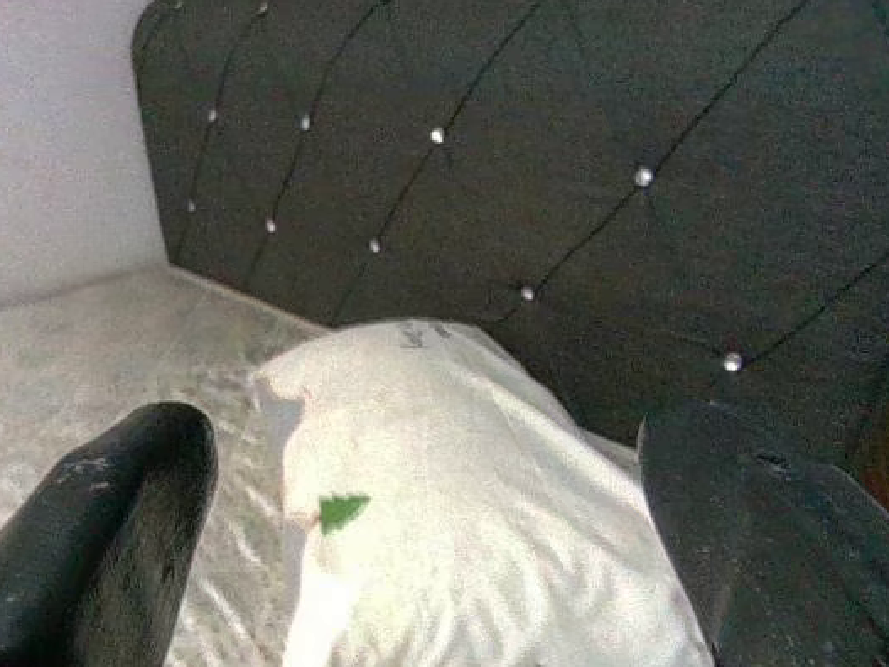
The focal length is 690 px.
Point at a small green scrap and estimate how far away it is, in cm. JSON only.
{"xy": [339, 512], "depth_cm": 57.4}
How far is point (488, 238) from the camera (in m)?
0.90
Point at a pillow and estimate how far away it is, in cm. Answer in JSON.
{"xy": [490, 585], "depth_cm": 50.2}
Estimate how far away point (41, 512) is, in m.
0.07
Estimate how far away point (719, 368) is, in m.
0.75
